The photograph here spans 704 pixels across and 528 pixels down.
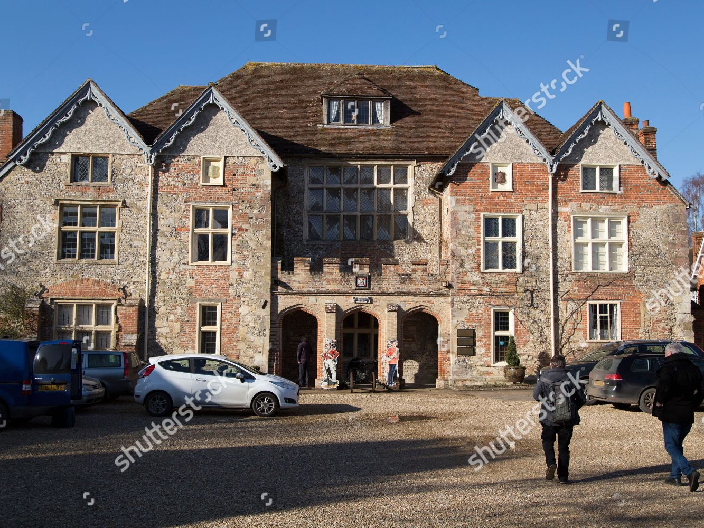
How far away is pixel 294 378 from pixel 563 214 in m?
11.9

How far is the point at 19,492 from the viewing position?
8.97 meters

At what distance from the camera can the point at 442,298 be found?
24.7 meters

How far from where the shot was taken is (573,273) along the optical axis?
82.8ft

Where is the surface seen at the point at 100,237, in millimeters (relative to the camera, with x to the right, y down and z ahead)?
(-9032, -937, 24632)

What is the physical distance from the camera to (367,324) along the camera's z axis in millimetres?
27373

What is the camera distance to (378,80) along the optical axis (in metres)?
30.6

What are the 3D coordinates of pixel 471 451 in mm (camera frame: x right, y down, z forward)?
(2105, 3301, 12085)

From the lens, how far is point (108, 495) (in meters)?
8.86

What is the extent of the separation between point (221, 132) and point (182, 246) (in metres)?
4.38

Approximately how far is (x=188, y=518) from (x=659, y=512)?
18.2 ft

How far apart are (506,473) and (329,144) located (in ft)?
61.6

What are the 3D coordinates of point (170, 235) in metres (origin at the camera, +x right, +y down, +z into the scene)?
(-6.47, -1.01, 24.51)

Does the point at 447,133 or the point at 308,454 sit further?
the point at 447,133

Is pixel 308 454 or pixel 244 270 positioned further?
pixel 244 270

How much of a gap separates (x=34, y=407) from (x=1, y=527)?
7508 mm

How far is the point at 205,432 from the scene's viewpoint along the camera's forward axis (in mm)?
14318

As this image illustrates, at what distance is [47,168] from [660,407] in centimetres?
2211

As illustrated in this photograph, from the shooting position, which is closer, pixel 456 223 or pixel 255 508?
pixel 255 508

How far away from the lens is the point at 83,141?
24.7 m

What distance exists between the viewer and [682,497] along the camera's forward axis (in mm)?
8896

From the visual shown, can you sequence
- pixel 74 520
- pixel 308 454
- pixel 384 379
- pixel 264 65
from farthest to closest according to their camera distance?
pixel 264 65 → pixel 384 379 → pixel 308 454 → pixel 74 520

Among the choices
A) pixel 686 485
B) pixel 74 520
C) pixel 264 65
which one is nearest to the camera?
pixel 74 520
